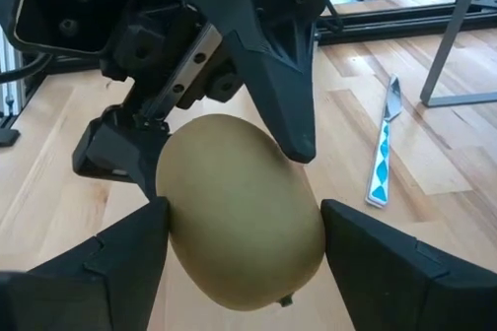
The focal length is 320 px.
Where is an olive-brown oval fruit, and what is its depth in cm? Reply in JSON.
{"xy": [248, 231], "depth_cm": 8.7}
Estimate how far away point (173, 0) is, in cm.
14.8
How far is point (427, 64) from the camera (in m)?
0.43
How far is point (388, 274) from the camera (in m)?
0.07
